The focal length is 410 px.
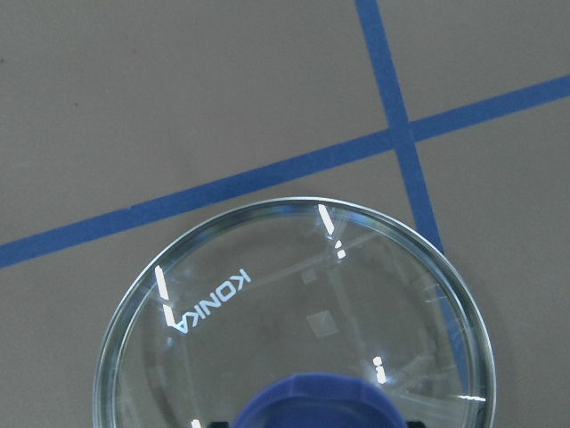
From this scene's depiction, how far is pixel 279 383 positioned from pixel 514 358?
12.9 centimetres

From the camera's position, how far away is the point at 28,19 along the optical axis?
18.2 cm

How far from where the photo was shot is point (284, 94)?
19.3cm

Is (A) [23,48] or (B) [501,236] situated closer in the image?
(A) [23,48]

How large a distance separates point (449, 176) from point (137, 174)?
148 millimetres

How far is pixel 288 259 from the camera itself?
19.3 cm

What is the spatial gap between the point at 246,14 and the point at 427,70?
89mm

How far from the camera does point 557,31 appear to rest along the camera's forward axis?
0.653 ft

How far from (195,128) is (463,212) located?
135mm

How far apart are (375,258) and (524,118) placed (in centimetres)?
10.0

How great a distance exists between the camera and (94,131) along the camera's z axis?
0.188 metres

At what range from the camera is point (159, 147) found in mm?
191

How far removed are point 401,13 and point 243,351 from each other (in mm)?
175

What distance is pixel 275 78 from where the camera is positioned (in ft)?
0.629

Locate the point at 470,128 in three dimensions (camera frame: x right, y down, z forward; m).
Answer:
(0.090, -0.042, 0.200)

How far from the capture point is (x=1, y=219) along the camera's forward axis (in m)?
0.189

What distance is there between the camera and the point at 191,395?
195 mm

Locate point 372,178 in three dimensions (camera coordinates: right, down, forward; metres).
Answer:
(0.042, -0.018, 0.198)

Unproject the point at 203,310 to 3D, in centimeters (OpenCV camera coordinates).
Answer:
(-3.8, 4.4, 19.3)
